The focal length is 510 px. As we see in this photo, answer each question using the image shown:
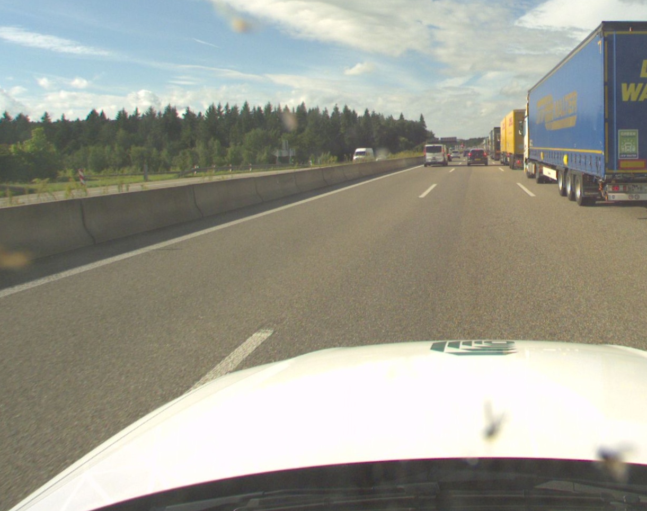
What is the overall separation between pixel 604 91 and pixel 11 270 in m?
9.97

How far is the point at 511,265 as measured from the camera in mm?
6442

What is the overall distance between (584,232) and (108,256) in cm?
775

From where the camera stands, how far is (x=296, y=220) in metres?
12.5

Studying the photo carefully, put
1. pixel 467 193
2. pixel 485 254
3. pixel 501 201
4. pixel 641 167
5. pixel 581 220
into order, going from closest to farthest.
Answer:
1. pixel 485 254
2. pixel 641 167
3. pixel 581 220
4. pixel 501 201
5. pixel 467 193

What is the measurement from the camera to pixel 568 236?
803 centimetres

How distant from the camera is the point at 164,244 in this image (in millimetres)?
10126

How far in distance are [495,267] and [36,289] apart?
5506 millimetres

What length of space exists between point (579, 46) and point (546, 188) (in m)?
7.43

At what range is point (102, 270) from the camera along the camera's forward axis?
27.8 ft

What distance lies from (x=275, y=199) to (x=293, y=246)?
9.16 m

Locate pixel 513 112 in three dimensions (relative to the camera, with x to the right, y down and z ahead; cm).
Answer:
(1193, -868, 3018)

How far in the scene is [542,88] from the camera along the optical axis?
17.3 m

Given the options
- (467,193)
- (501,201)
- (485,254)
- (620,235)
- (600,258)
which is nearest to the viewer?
(600,258)

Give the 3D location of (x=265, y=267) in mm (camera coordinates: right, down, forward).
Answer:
(-678, 128, 7504)

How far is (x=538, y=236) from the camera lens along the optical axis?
8298 mm

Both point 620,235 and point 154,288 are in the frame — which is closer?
point 154,288

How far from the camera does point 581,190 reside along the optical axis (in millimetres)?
11994

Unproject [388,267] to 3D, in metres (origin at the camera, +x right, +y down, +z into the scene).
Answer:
(0.88, 0.16, 6.94)

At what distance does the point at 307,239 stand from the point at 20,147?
1934 inches

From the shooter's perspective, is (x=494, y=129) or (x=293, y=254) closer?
(x=293, y=254)

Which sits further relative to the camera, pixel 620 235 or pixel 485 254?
pixel 620 235

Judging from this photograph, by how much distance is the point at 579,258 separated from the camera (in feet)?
21.2
